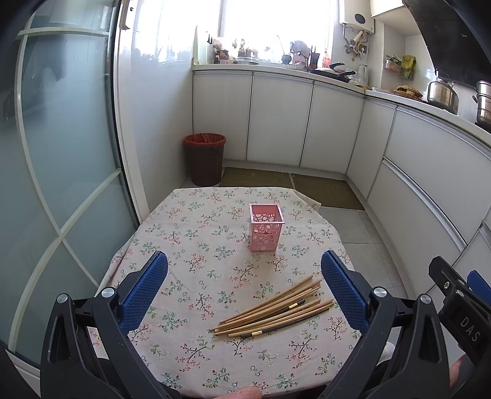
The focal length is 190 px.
Operator: Does a 6.2 inches opening suffice to grasp the pink perforated square plastic holder across its width?
Robot: yes
Operator: From the image, estimate how long the pink perforated square plastic holder really is. Measure in inches. Answer in a sentence.
Robot: The longest visible dimension of the pink perforated square plastic holder is 4.8 inches.
Operator: What's the z-distance of the floral tablecloth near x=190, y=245 from the camera, in inches? Answer in a sentence.
Robot: The depth of the floral tablecloth is 18.7 inches.
